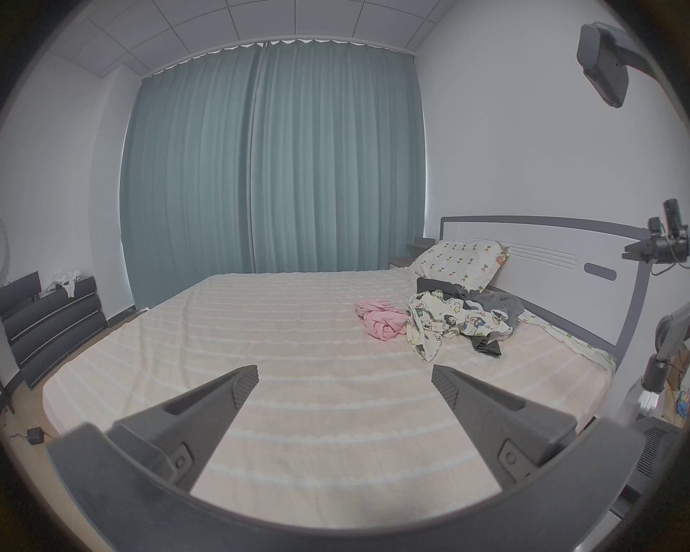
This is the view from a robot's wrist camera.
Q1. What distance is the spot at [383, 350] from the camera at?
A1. Approx. 0.51 metres

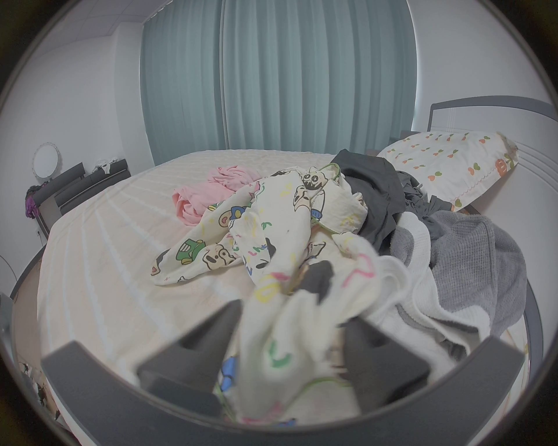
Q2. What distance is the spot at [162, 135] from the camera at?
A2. Approx. 1.61 metres

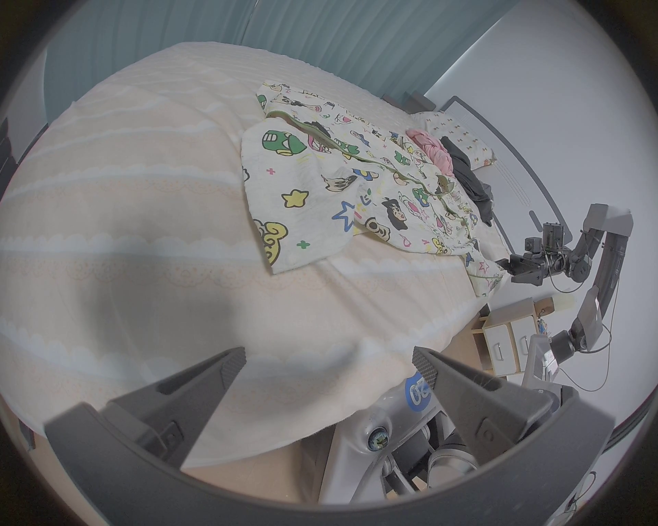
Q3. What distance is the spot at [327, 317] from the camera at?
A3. Approx. 0.13 metres

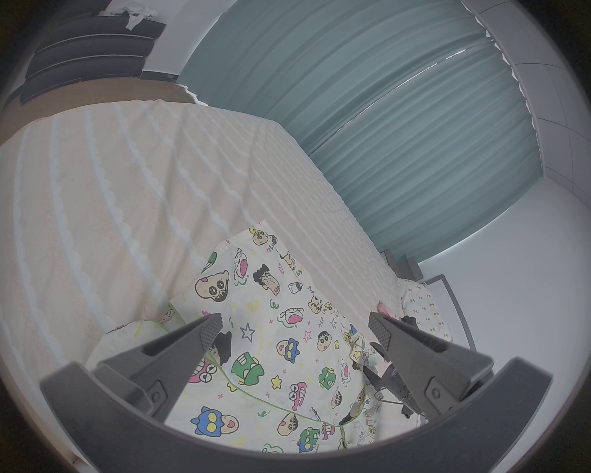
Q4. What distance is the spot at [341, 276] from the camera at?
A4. Approx. 0.53 metres

